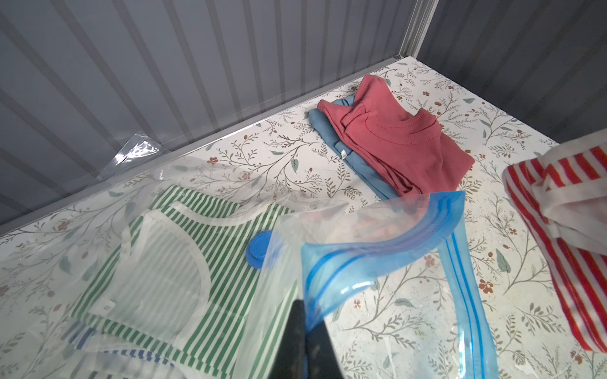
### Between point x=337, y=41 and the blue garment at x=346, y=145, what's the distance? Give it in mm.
261 mm

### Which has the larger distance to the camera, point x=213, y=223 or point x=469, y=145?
point x=469, y=145

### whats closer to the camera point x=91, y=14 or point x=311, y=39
point x=91, y=14

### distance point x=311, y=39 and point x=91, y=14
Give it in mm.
347 mm

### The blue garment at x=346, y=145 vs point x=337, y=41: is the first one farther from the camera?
no

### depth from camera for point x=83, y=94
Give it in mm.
309 mm

